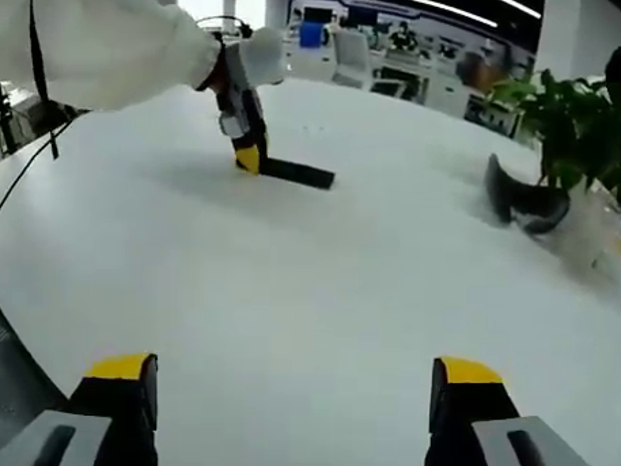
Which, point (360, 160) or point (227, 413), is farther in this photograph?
point (360, 160)

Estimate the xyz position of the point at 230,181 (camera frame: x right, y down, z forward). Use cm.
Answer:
(-11.3, -7.3, 38.9)

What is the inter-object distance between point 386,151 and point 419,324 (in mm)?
388

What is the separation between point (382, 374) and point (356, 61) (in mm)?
2032

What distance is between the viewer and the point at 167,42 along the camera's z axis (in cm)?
22.8

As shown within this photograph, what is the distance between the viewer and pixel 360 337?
0.229m

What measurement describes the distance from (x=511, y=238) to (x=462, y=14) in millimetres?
5435

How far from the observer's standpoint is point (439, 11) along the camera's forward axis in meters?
3.548

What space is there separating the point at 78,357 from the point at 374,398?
242 millimetres

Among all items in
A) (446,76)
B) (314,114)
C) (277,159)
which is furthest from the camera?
(446,76)

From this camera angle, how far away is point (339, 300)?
257 mm

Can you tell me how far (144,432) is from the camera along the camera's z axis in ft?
0.205

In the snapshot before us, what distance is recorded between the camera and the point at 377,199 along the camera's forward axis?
1.307 feet

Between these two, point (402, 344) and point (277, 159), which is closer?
point (402, 344)

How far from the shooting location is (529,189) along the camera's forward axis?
39.7 cm

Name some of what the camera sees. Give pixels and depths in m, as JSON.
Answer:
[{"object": "remote", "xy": [298, 173], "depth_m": 0.407}]

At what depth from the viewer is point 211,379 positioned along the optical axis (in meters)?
0.183

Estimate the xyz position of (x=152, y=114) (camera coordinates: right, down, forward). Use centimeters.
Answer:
(-39.9, -30.1, 60.7)
